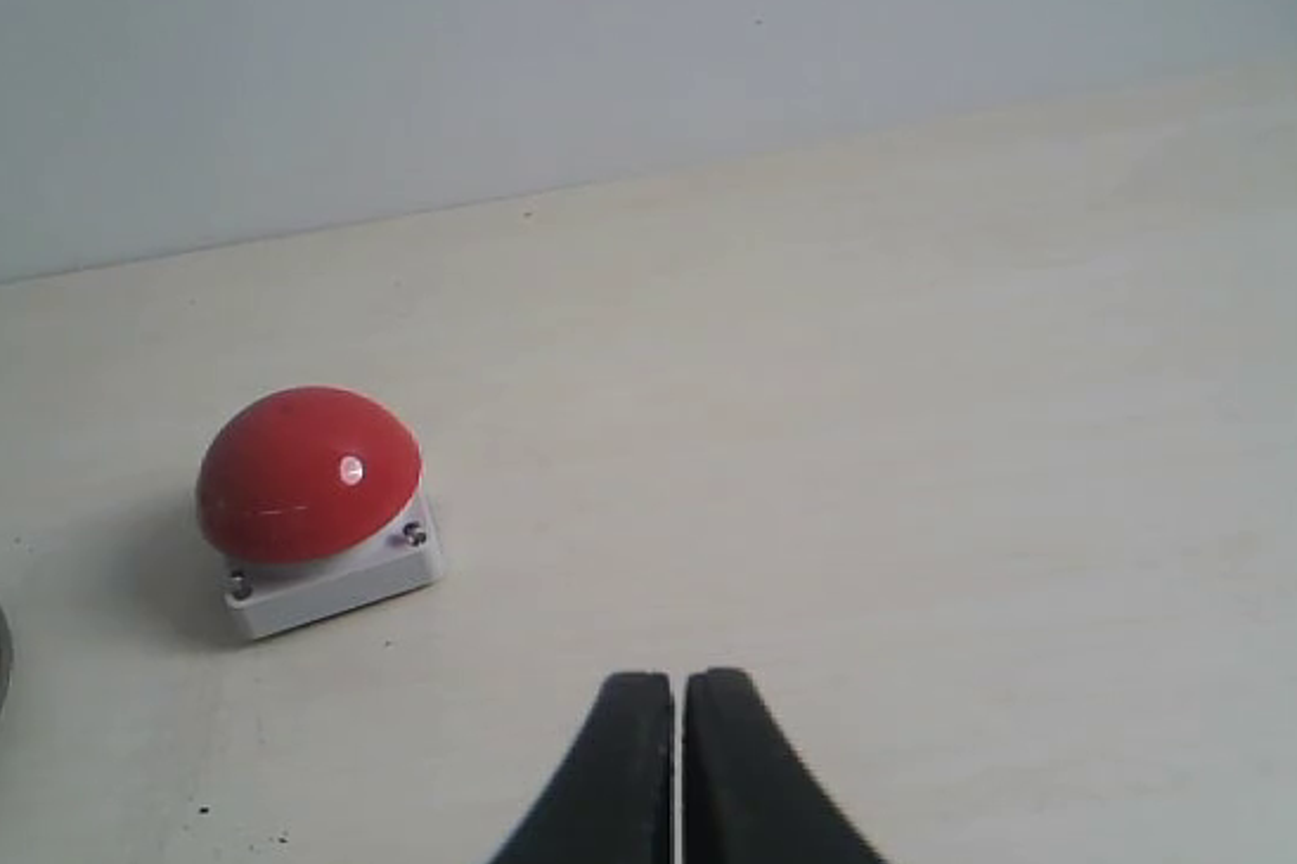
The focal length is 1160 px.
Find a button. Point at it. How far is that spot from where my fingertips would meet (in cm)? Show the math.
Where the fingertips would meet: at (681, 760), depth ~ 12.0 cm
Button: at (306, 474), depth ~ 44.5 cm
Ahead = object depth - fingertip depth = 44.5 - 12.0 = 32.5 cm
Right of the fingertips ~ -13.8 cm
Down from the fingertips ~ -1.8 cm
Distance = sqrt(ahead**2 + right**2 + down**2) = sqrt(32.5**2 + (-13.8)**2 + (-1.8)**2) = 35.4 cm
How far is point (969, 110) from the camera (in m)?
0.698
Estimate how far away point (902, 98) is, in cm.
68.8
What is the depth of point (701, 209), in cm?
66.8
